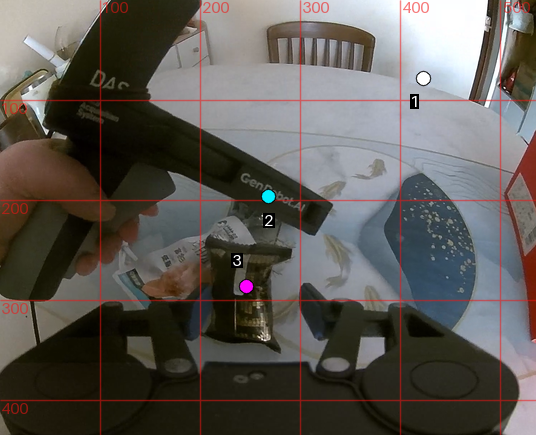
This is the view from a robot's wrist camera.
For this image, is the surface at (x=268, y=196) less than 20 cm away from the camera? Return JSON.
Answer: {"answer": true}
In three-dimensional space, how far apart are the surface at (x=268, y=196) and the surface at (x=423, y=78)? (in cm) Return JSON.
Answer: {"answer_cm": 130.8}
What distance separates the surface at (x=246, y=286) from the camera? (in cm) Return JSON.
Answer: {"answer_cm": 15.5}
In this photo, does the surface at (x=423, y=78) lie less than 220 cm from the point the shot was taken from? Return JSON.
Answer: {"answer": true}
